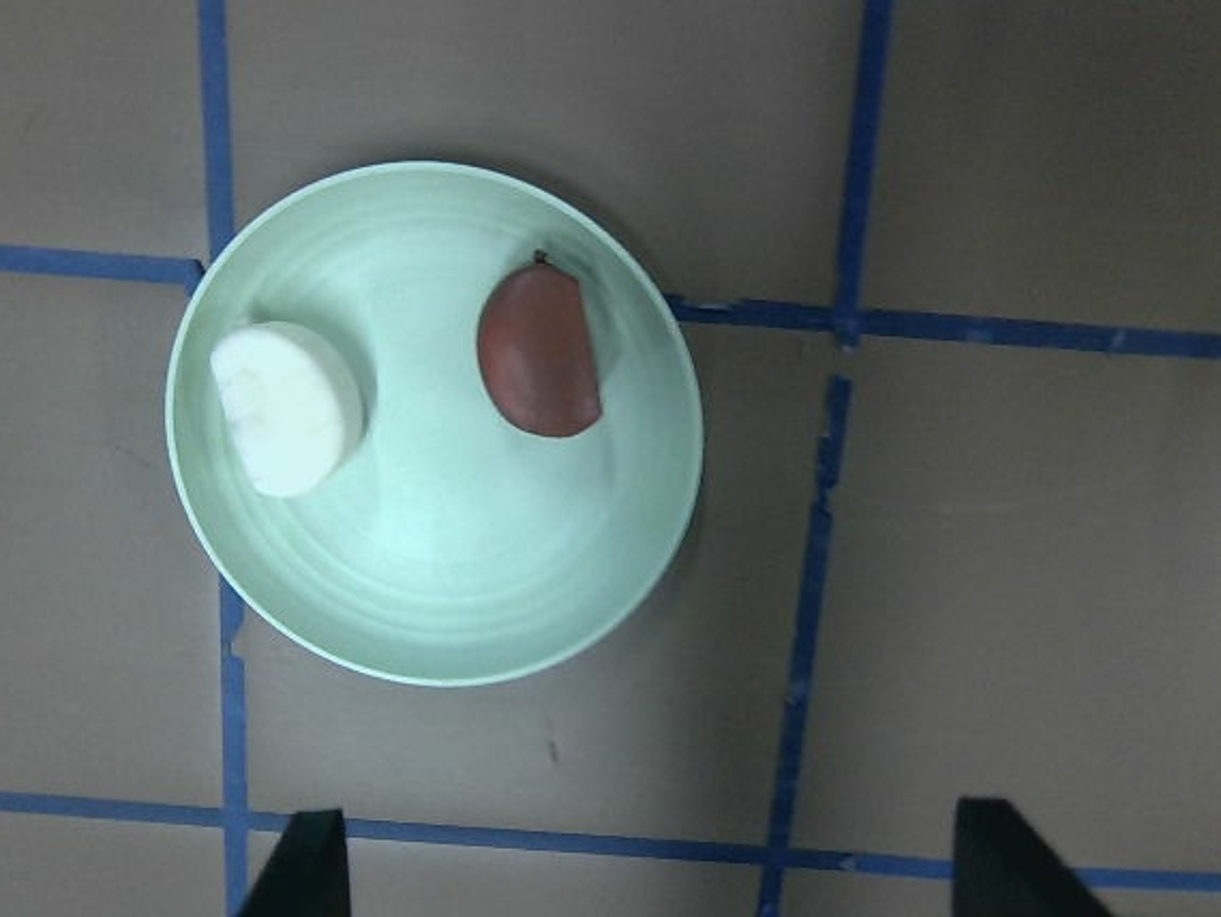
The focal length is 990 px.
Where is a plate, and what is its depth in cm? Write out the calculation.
Position in the image: (472, 547)
Endpoints: (242, 232), (624, 614)
Apparent size = √((624 - 242)² + (614 - 232)²) = 540 px
Physical size ≈ 20.0 cm
Distance = focal length · physical size / apparent size = 990 · 20.0 / 540 = 36.7 cm
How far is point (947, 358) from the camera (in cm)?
38.8
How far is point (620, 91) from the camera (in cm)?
36.2
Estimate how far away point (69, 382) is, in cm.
39.1
